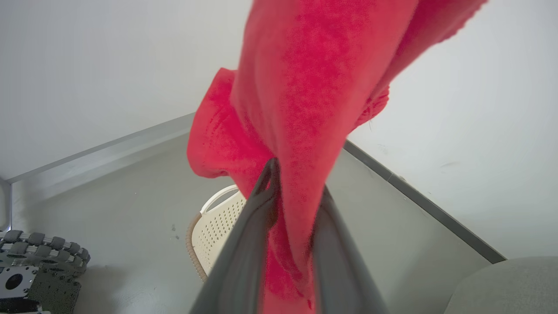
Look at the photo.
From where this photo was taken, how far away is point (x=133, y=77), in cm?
approx. 60.1 cm

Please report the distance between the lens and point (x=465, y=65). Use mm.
approx. 445 mm

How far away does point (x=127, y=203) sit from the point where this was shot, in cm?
approx. 57.0 cm

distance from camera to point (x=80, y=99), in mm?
approx. 528 mm

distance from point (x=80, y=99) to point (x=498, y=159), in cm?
approx. 100.5 cm

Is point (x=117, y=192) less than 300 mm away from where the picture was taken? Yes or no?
no

